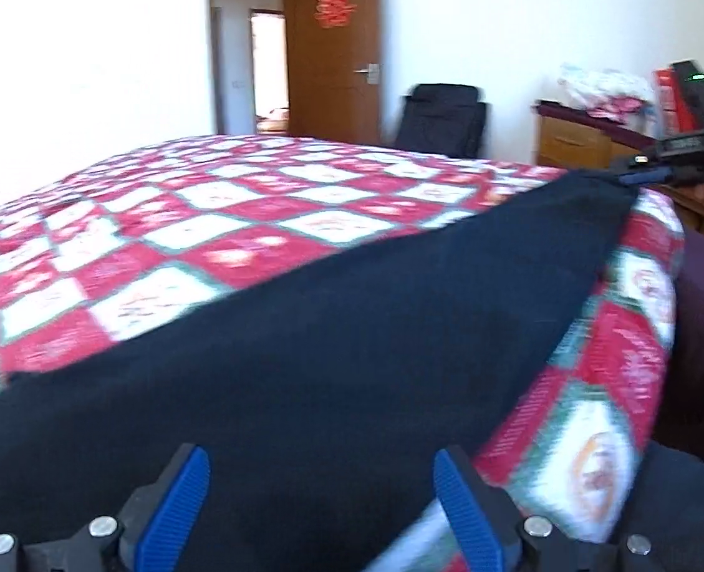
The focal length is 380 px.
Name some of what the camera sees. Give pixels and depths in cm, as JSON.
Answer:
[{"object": "black folding chair", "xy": [443, 120], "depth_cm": 215.6}, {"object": "wooden door", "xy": [333, 42], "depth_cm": 241.5}]

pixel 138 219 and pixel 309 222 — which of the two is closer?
pixel 309 222

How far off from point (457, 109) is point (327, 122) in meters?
1.078

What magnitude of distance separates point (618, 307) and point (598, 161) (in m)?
1.395

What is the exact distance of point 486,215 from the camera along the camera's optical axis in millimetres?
330

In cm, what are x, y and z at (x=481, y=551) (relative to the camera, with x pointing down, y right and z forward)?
(5.7, 3.0, 6.6)

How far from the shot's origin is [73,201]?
1.945ft

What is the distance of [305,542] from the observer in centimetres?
10.7

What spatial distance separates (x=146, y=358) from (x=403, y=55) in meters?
2.699

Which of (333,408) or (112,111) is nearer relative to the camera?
(333,408)

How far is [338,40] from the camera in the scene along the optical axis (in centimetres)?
238.2

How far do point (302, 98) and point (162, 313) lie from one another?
10.014 ft

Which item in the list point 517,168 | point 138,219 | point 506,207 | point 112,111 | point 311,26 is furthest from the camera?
point 311,26

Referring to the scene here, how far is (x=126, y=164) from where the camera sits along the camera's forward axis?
38.30 inches

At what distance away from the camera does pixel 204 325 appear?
0.610ft

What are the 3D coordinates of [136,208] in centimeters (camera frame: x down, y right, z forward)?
(-12.0, -29.5, 46.7)

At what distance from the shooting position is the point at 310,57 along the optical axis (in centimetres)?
260.9

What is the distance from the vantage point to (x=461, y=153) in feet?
6.792
